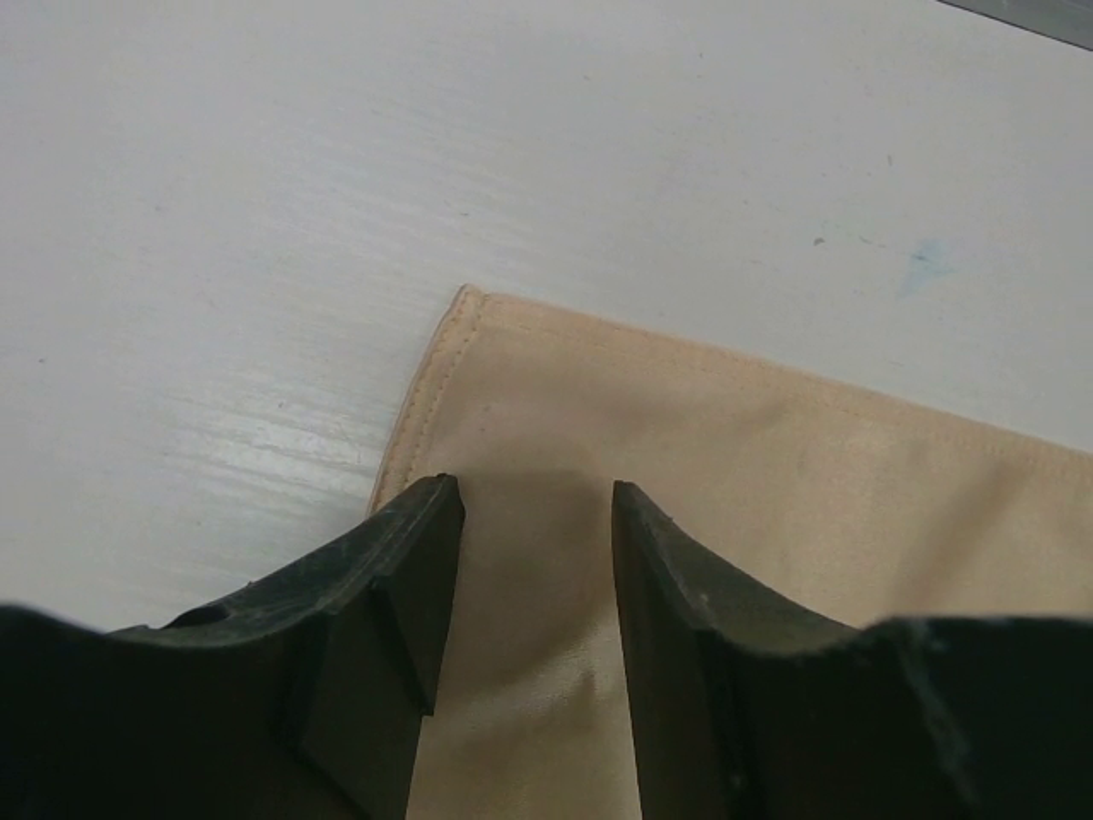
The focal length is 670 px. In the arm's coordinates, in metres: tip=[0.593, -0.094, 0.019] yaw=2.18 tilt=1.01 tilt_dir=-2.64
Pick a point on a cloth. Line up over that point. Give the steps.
Cloth: at (871, 504)
Spot straight below the gripper: (532, 489)
Gap right in the picture ≈ 0.085 m
Gap up in the picture ≈ -0.003 m
Picture right, in the arm's axes = (cos(yaw), sin(yaw)) = (cos(2.18), sin(2.18)) = (-0.572, 0.820)
Picture up, in the arm's axes = (-sin(yaw), cos(yaw)) = (-0.820, -0.572)
Move = gap right × picture right + gap up × picture up = 0.085 × (-0.572, 0.820) + (-0.003) × (-0.820, -0.572) = (-0.046, 0.071) m
New position = tip + move = (0.593, -0.094) + (-0.046, 0.071) = (0.547, -0.023) m
Distance to move = √((-0.046)² + 0.071²) = 0.085 m
Already lined up (within 0.02 m)? 0.085 ≥ 0.02, so no
